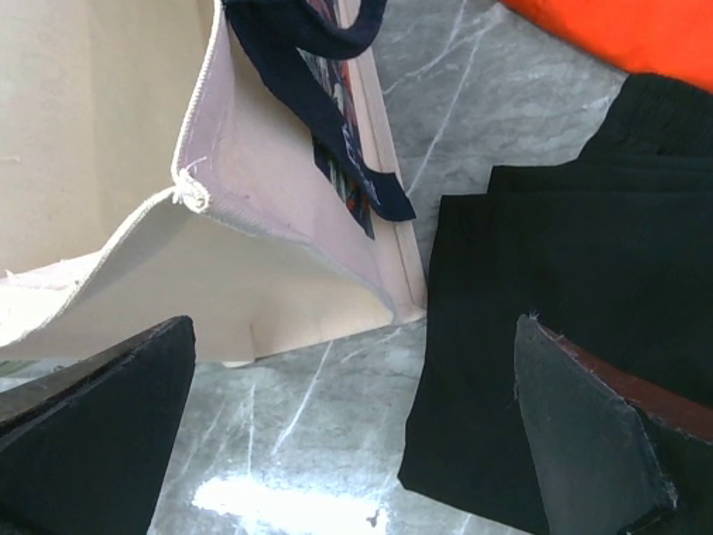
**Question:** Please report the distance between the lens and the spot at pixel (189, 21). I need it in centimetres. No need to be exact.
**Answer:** 43 centimetres.

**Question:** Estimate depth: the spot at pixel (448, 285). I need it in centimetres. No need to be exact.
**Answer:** 35 centimetres.

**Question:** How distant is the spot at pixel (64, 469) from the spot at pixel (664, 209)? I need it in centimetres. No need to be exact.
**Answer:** 31 centimetres.

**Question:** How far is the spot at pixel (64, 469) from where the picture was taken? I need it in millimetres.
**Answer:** 92 millimetres.

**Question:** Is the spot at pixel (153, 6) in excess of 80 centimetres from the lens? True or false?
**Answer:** False.

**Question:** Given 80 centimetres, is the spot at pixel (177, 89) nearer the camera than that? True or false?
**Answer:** True.

